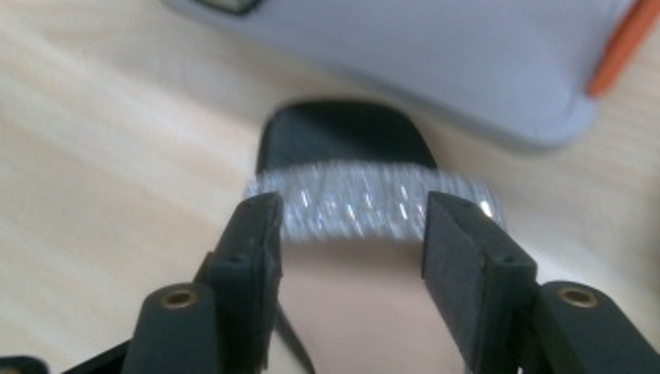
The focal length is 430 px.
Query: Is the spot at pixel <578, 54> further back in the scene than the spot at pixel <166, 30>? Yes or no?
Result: No.
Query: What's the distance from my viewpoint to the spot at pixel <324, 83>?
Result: Approximately 21.4 cm.
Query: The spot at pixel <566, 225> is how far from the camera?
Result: Approximately 18.4 cm.
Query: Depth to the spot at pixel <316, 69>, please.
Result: Approximately 21.7 cm.
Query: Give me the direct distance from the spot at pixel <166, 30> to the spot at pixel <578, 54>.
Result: Approximately 20.6 cm.
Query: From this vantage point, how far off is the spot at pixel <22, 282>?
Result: Approximately 18.7 cm.
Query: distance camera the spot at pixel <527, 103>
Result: Approximately 19.2 cm.
